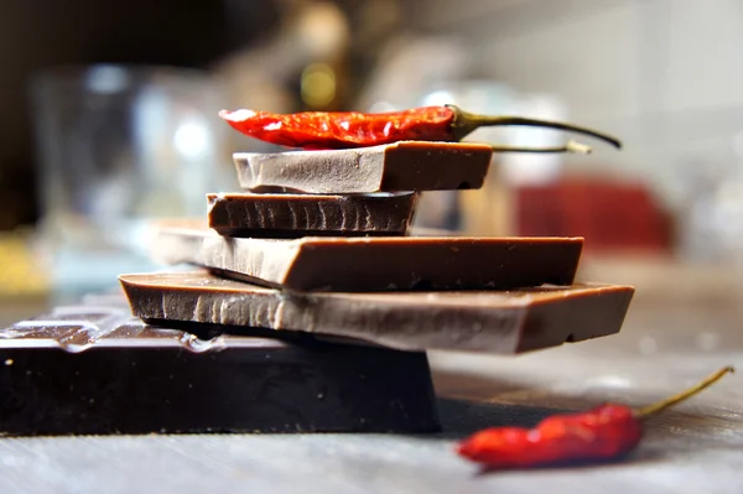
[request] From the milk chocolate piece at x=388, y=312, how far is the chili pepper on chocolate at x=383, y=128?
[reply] ~3.4 centimetres
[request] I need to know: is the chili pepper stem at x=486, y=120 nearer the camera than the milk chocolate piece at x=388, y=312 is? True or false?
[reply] false
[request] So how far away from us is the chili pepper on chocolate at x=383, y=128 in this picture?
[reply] ~18.1 centimetres
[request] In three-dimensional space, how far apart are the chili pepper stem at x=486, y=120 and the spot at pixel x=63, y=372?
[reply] ~6.8 centimetres
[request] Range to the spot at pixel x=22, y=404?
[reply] ~16.7 centimetres
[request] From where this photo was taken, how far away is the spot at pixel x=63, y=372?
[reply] ~16.7 centimetres
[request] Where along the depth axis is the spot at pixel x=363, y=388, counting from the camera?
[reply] ~16.7 centimetres
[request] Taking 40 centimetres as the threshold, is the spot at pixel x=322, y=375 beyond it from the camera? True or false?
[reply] false
